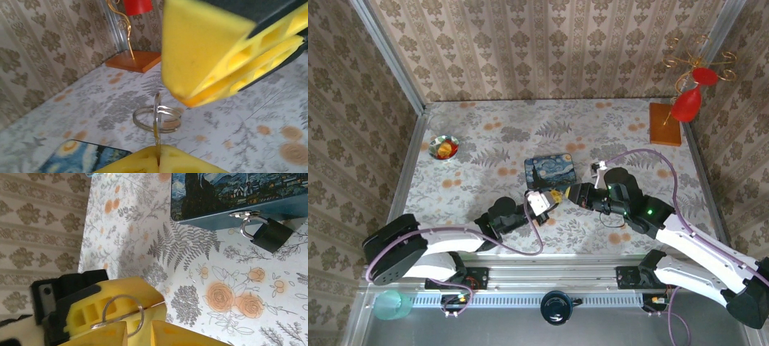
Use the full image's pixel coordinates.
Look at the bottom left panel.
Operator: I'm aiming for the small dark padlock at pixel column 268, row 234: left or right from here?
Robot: Right.
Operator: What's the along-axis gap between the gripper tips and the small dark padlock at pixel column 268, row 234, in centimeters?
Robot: 14.1cm.
